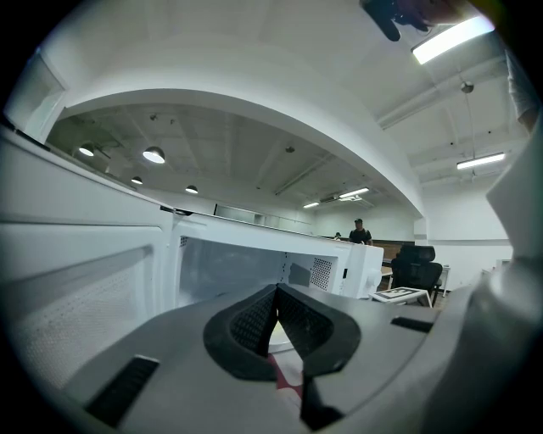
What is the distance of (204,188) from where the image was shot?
469.9 cm

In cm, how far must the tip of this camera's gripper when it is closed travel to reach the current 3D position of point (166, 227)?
12.9

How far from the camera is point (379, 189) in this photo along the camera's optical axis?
3.481 m

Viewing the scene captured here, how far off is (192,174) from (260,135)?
353.7 centimetres

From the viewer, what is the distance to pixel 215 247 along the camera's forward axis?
0.388 m

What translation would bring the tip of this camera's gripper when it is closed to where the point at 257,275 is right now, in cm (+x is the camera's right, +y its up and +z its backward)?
(-6.7, -14.7, -32.4)

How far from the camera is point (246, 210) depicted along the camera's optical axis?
16.997ft

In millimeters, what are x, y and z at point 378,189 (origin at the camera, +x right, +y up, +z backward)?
(3454, 988, -3493)

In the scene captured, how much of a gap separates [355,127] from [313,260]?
2183 millimetres

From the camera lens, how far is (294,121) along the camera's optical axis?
1.102 metres

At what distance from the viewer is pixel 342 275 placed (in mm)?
240

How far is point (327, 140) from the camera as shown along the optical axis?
1.258 m

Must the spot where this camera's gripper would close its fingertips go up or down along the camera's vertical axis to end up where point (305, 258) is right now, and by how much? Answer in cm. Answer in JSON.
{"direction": "down", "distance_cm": 5.8}

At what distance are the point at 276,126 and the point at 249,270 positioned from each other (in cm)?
140.6

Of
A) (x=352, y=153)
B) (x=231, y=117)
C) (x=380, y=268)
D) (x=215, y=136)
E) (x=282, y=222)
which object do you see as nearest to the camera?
(x=380, y=268)

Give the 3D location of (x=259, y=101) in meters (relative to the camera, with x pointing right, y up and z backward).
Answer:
(-0.142, 1.126, -0.961)

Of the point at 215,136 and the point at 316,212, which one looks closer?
the point at 215,136

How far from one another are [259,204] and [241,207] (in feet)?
2.445

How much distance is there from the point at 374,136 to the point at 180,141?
4.694 m

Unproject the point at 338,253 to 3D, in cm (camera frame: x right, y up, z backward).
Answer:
(12.9, -6.8, -23.6)

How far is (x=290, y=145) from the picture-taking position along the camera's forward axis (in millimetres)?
2860

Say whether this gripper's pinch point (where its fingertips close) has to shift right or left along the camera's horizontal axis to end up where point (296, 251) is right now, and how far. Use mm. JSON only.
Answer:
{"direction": "right", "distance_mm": 27}

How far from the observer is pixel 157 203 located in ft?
0.293

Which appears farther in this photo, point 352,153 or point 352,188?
point 352,188

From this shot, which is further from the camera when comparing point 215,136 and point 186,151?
point 186,151

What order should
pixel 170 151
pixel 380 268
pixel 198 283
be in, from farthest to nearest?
pixel 170 151 > pixel 198 283 > pixel 380 268

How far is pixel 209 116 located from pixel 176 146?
5.872 feet
